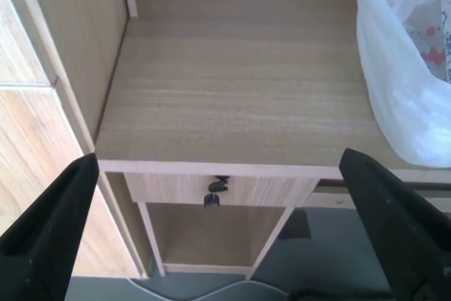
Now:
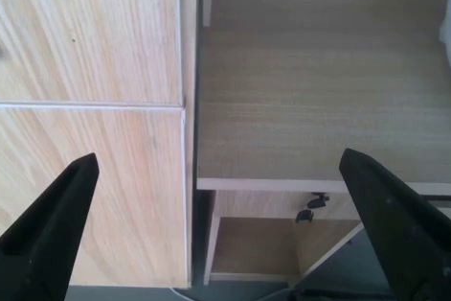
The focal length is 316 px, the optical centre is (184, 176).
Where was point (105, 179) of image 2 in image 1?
[12, 162]
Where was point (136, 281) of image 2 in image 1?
[88, 270]
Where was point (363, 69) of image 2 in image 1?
[279, 58]
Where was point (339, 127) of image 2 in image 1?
[243, 113]
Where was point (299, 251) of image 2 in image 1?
[251, 243]
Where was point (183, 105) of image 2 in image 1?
[52, 85]
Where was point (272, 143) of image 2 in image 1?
[173, 127]
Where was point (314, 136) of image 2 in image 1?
[216, 120]
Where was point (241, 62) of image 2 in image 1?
[161, 51]
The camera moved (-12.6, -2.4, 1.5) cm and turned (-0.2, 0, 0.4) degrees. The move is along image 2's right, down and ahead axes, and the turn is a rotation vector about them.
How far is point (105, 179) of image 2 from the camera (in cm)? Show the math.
Same point in image 1: (12, 162)
Lens distortion: small
Corrected for the turn = (12, 162) rotated by (0.2, 0, -0.4) degrees = (12, 162)
Parallax in x = 12 - 105 = -93 px
Pixels from centre = 12 - 184 = -172 px
Depth = (focal length * move right - pixels from centre * move ahead) / parallax = (316 * (-12.6) - (-172) * 1.5) / (-93) = (-3981.6 - (-258)) / (-93) = -3723.6 / (-93) = 40.0 cm
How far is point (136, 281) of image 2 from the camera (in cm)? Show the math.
Same point in image 1: (88, 270)
Lens distortion: small
Corrected for the turn = (88, 270) rotated by (0.2, 0, -0.4) degrees = (89, 269)
Parallax in x = 89 - 136 = -47 px
Pixels from centre = 89 - 184 = -95 px
Depth = (focal length * move right - pixels from centre * move ahead) / parallax = (316 * (-12.6) - (-95) * 1.5) / (-47) = (-3981.6 - (-142.5)) / (-47) = -3839.1 / (-47) = 81.7 cm
